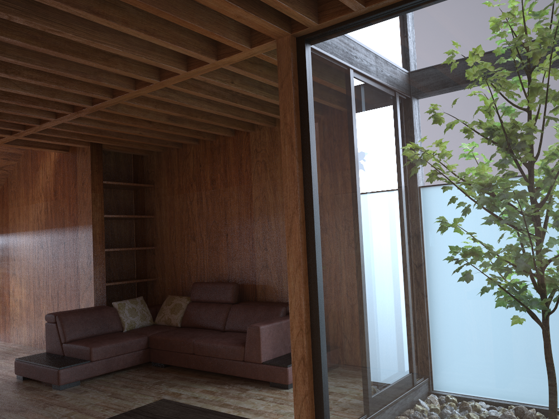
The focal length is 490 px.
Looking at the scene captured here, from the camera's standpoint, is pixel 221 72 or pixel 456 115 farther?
pixel 221 72

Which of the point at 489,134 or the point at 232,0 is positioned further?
the point at 232,0

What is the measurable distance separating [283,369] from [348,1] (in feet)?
8.77

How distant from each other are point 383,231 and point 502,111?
2.56 feet

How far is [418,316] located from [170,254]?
4.02 metres

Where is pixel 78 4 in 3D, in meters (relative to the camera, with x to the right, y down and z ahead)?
(-0.96, -0.98, 2.38)

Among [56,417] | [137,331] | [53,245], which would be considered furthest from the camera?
[53,245]

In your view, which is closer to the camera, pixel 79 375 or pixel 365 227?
pixel 365 227

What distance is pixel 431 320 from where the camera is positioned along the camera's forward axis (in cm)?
232

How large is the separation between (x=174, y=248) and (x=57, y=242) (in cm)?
138

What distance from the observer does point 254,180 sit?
5094mm

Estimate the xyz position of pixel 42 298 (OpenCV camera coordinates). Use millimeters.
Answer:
(-2861, 1081, 6004)

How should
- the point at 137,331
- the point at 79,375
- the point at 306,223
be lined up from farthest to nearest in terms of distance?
1. the point at 137,331
2. the point at 79,375
3. the point at 306,223

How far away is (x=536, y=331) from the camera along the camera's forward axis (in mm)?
2042

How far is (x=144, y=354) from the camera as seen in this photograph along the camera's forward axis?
4781 millimetres

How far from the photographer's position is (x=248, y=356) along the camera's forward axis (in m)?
4.04

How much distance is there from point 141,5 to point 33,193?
4602 mm

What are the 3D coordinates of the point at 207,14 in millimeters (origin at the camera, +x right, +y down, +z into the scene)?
(-390, -1051, 2673)

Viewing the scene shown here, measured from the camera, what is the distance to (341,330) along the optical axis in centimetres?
261

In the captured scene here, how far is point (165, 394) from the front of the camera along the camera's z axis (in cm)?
386

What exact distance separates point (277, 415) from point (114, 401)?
1.34m

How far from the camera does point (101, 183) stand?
5.52m

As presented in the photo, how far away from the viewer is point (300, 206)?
2715 mm
